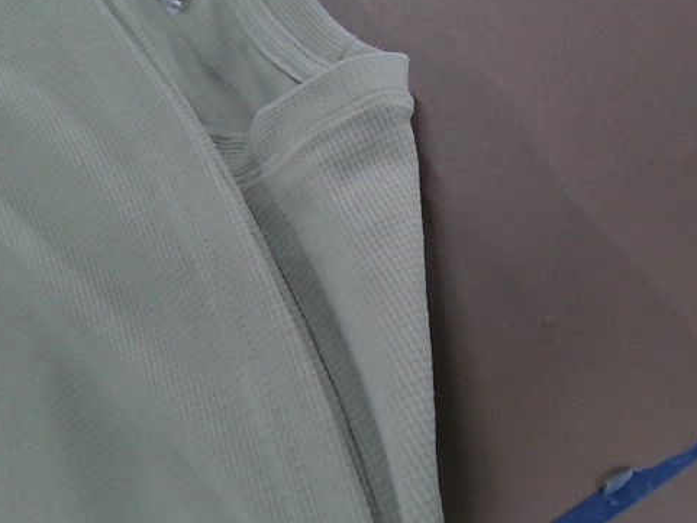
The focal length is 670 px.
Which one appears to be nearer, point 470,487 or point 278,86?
point 470,487

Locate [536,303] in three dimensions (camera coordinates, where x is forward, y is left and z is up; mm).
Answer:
(224, -64, -14)

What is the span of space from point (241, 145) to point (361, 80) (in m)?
0.049

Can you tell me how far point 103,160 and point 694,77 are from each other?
0.684 feet

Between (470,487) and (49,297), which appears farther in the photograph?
(49,297)

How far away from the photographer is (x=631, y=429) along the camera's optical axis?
21.4 centimetres

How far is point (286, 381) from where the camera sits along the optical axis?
214 millimetres

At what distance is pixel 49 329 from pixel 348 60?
0.473ft

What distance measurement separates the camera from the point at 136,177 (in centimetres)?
24.4

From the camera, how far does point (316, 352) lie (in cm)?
21.7

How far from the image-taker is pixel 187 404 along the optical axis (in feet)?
0.735

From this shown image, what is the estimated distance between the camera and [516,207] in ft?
0.751

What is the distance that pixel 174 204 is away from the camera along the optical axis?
0.785ft

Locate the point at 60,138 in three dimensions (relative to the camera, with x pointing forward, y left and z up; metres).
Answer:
(0.253, 0.106, 0.045)

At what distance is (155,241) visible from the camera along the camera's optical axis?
23.8cm

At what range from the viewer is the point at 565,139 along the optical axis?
0.229m

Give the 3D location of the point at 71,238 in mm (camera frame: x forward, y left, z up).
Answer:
(246, 100, 8)

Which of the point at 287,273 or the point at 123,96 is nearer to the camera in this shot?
the point at 287,273

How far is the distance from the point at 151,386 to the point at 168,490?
3.7 cm

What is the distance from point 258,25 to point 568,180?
0.125 meters

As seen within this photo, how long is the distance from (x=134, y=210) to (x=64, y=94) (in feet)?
0.188
